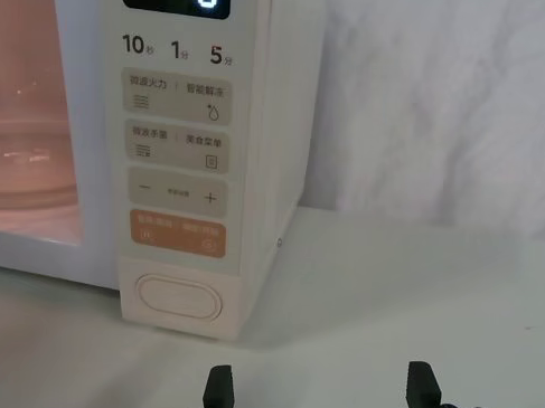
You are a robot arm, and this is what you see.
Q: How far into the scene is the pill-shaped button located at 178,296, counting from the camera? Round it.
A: 0.28 m.
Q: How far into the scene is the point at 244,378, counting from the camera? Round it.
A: 0.28 m.
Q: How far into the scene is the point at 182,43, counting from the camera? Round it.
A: 0.22 m.
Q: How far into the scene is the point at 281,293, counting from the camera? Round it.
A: 0.36 m.
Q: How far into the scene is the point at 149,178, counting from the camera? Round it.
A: 0.25 m.
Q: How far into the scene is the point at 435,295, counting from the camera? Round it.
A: 0.38 m.
